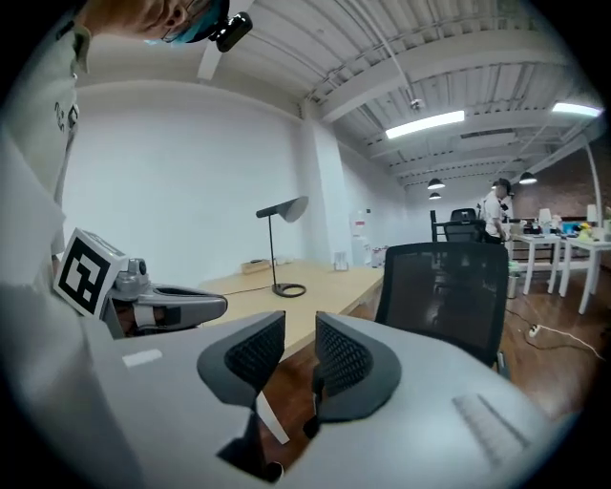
Given the point at (217,161) and the point at (278,358), return the one closer to the camera.
Answer: point at (278,358)
Is the point at (382,184) at less than 9 ft from the camera?
Answer: no
Depth-wise, which is further back, the point at (285,297) or the point at (285,185)?
Answer: point at (285,185)
Distance of the point at (378,255) relative to the point at (285,185) in feet? Digits only.
Answer: 7.6
